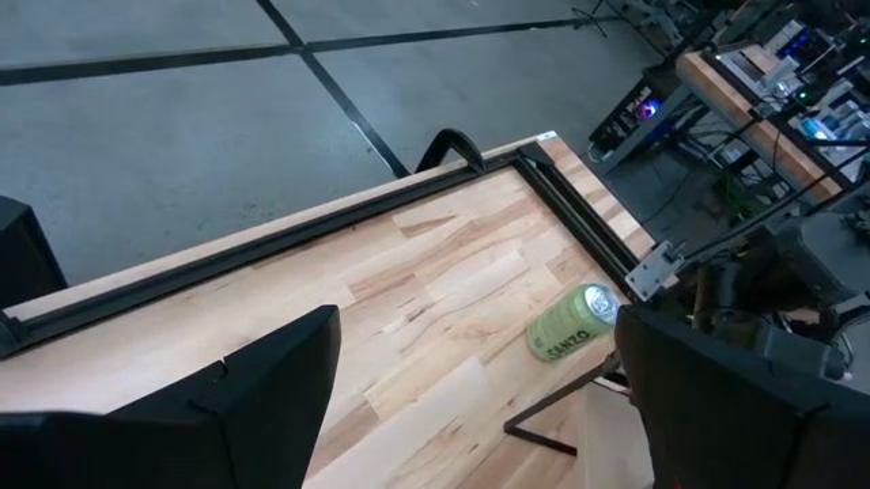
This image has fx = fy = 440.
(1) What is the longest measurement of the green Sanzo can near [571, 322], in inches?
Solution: The estimate for the length of the green Sanzo can near [571, 322] is 5.3 in.
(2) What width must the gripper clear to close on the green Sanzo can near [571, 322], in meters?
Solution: The real-world width of the green Sanzo can near [571, 322] is close to 0.066 m.
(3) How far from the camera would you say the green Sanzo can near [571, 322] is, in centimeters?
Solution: The distance from the camera to the green Sanzo can near [571, 322] is 54.3 cm.
